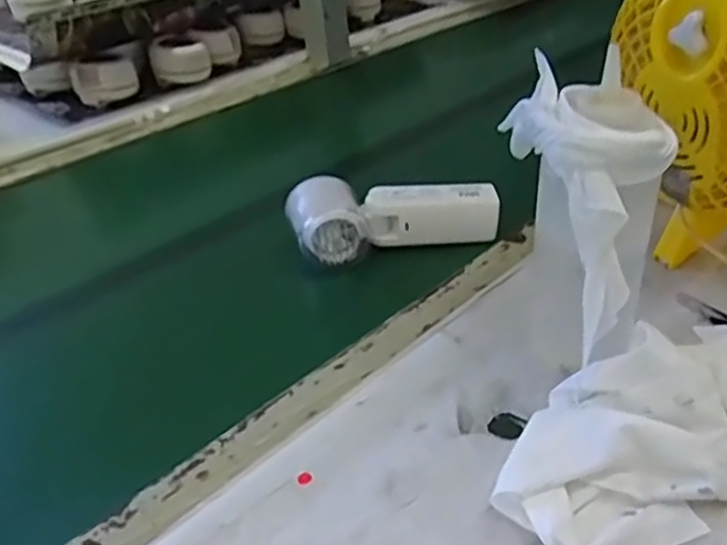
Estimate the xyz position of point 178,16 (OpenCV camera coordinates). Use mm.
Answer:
(-201, -288, 883)

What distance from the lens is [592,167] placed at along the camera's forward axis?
13.43 inches

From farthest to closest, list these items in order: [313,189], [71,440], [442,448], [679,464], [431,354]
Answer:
[71,440] → [313,189] → [431,354] → [442,448] → [679,464]

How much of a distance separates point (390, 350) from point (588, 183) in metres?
0.193

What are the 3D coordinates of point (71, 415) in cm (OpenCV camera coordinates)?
(-31.4, 16.3, 83.0)

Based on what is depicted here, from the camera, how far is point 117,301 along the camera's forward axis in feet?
2.874

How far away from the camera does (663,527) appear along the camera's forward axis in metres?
0.329

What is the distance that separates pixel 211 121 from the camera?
0.889 meters

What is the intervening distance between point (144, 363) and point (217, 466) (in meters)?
0.510

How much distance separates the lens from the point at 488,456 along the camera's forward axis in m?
0.386

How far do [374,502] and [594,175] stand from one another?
0.210m

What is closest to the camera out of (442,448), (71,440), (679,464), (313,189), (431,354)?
(679,464)

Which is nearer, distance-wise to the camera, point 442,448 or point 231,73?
point 442,448

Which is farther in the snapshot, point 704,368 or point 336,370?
point 336,370

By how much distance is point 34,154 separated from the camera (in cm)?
75.8

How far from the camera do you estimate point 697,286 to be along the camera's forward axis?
0.506m

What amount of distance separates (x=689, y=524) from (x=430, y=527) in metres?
0.138

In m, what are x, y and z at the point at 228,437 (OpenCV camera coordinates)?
(-0.077, 0.101, 0.430)

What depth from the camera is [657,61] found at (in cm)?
44.3

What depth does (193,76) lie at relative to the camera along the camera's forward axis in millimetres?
893

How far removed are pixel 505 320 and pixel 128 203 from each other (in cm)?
52.9

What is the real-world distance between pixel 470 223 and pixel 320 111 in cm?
47.9

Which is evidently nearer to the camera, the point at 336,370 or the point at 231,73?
the point at 336,370
